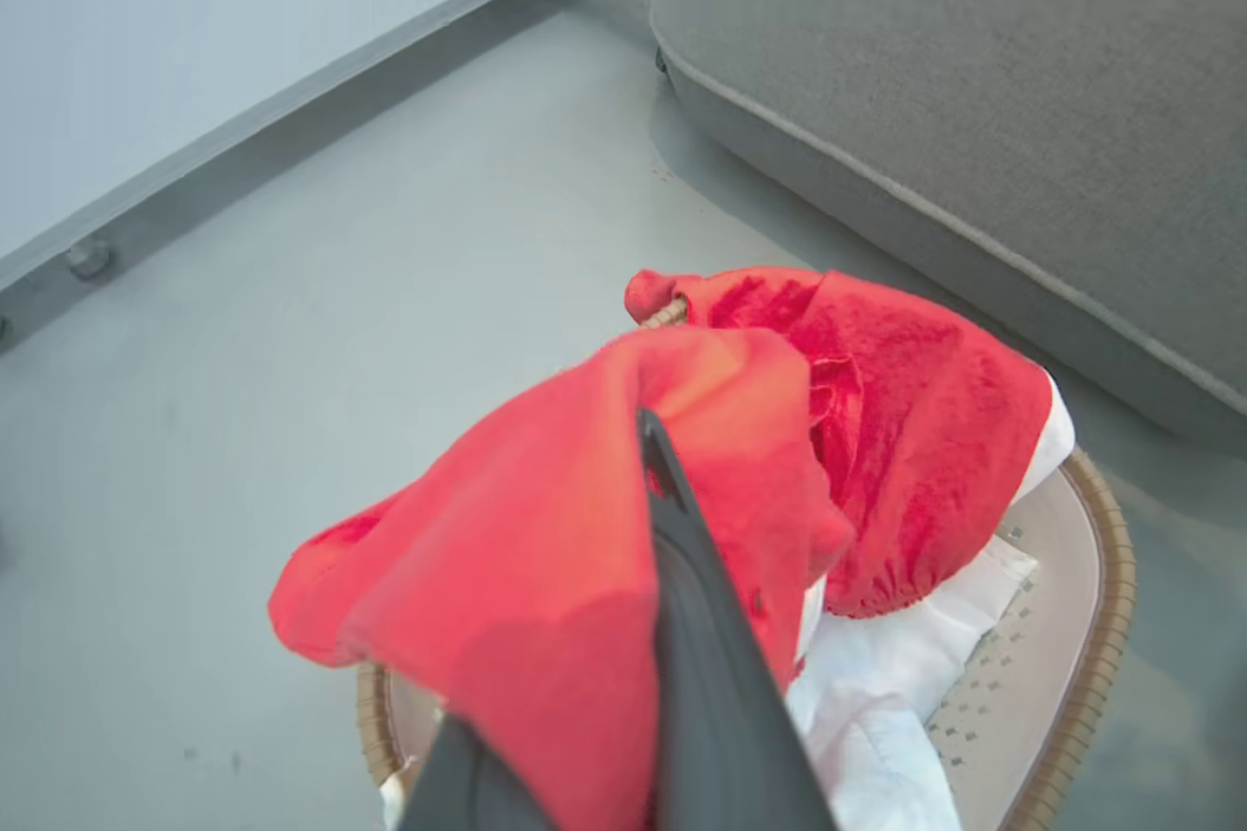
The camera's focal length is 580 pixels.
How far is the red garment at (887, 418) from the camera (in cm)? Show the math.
Actual size ≈ 14.9 cm
Edge pixels: (786, 268), (977, 552)
Size in the image = √((977 − 786)² + (552 − 268)²) = 342 px
Distance from the camera = focal length × actual size ÷ size in the image = 580 × 14.9 ÷ 342 = 25.3 cm
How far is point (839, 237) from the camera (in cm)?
45.0
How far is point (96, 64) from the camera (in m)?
0.370
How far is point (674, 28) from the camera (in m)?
0.382
